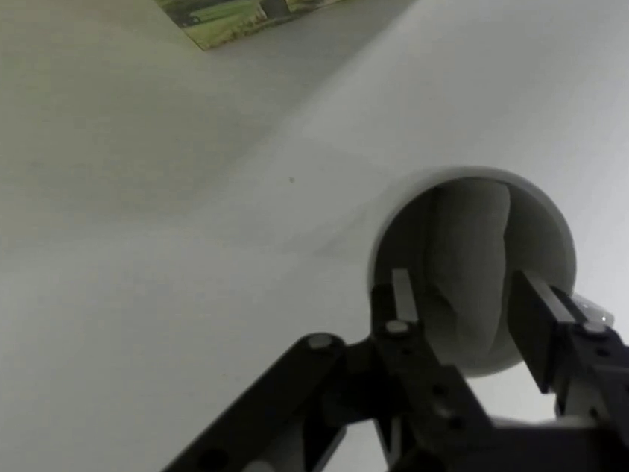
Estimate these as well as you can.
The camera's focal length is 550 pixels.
Which one is farther, camera-wise: the spot at pixel (499, 82) or the spot at pixel (483, 471)?
=> spot at pixel (499, 82)
Looking at this photo, is the spot at pixel (30, 296) or the spot at pixel (541, 377) farther from where the picture was taken?
=> spot at pixel (30, 296)
what is distance of the spot at pixel (329, 71) to the camera
[centimetres] No need to be exact. Just the number.
=> 27
Determine whether the spot at pixel (74, 389) is positioned at a distance of less than 64 centimeters from the camera. True or false?
=> True.
i need the depth for the spot at pixel (563, 105)
[centimetres] No need to be exact. Just the number.
=> 27
Compute the norm of the vector from the spot at pixel (563, 105) to the spot at pixel (541, 377). [centimetres] No need to be exact. Just the number.
=> 18
